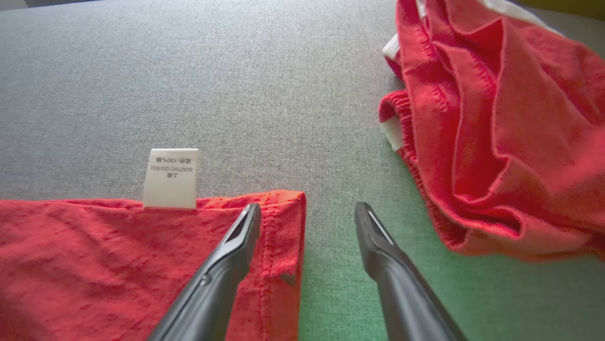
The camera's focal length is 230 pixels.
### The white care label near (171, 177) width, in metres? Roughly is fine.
0.03 metres

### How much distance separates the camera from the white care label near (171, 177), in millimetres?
133 millimetres

